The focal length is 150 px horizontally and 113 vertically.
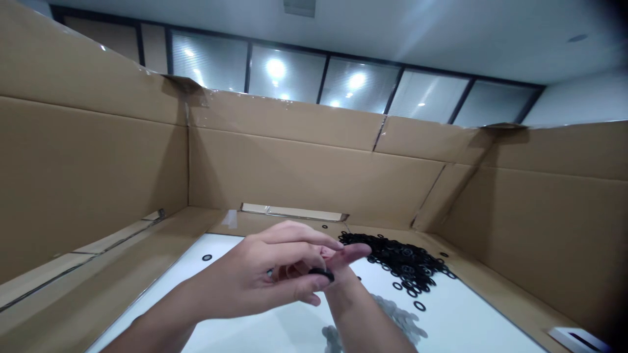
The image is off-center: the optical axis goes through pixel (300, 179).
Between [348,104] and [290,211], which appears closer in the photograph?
[290,211]

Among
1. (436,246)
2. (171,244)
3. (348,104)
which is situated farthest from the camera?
(348,104)

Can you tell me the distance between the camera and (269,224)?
65.1cm

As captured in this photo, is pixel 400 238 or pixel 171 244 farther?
pixel 400 238

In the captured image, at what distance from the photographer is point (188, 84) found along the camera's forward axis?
52.5 centimetres

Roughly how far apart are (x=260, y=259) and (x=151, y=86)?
664 millimetres

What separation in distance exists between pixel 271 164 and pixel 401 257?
63.0 cm

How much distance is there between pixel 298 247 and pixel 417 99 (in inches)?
171.90

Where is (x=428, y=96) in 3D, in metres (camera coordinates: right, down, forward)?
(2.338, -2.022, 2.826)

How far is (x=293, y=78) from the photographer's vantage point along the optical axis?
7.459ft

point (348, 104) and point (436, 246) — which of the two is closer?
point (436, 246)

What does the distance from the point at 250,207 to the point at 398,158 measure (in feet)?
2.354

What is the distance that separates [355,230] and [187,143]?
2.785 ft

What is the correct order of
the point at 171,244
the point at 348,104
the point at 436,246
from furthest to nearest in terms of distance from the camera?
the point at 348,104 → the point at 436,246 → the point at 171,244

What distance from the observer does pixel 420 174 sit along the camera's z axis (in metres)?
0.656

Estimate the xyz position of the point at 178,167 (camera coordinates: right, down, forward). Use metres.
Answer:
(-0.478, -0.064, 0.607)

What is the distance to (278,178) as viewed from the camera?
2.112 feet

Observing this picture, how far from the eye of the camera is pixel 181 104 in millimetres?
543

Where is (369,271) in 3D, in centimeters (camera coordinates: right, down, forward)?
(21.4, 37.9, 48.0)

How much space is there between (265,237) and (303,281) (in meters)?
0.058

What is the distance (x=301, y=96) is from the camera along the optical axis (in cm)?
234.6

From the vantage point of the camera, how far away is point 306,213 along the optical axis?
2.561 ft

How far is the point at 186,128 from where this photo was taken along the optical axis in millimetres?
582
